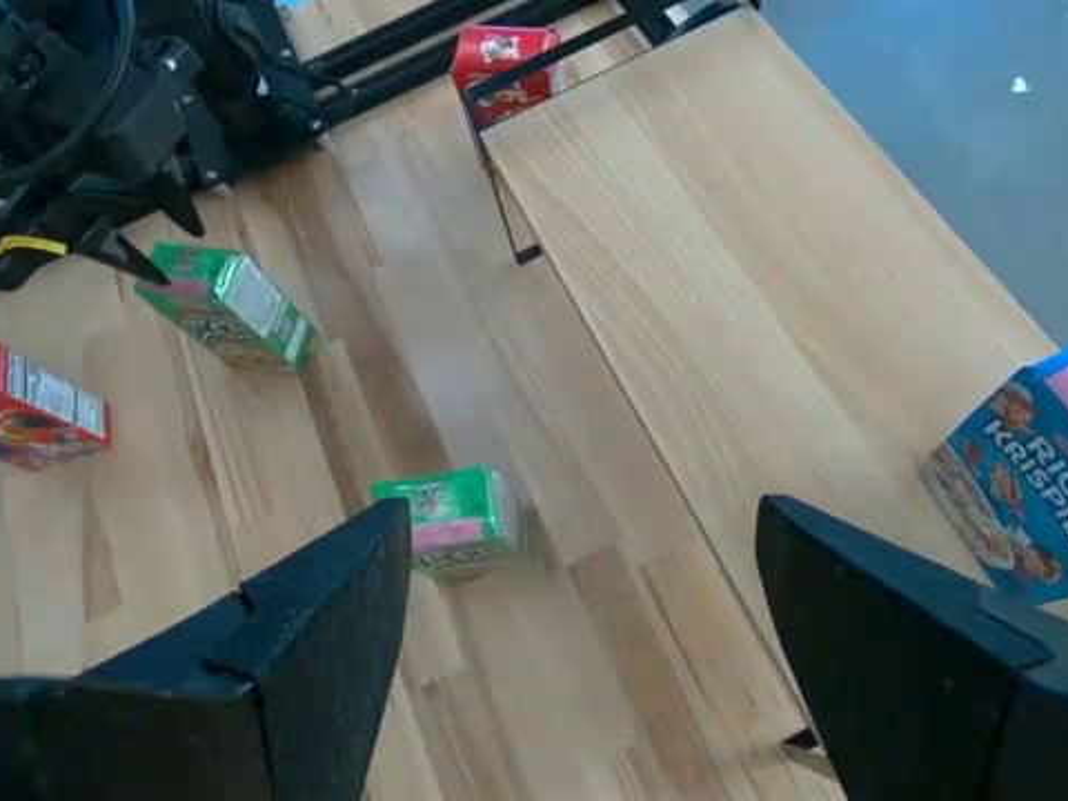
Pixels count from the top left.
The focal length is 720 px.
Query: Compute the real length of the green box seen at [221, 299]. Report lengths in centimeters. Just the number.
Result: 13.7
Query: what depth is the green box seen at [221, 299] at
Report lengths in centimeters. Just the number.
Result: 48.5
